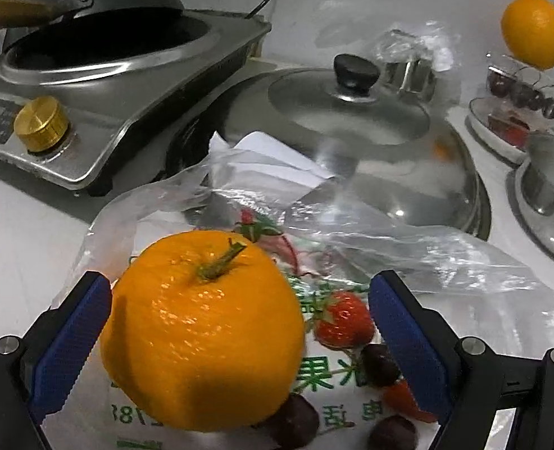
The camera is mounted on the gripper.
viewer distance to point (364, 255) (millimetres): 193
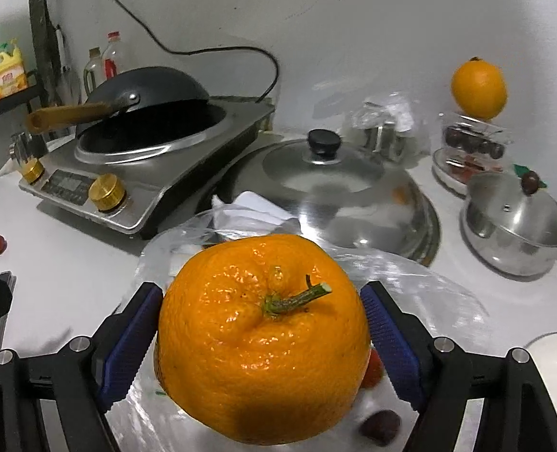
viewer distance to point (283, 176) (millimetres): 333
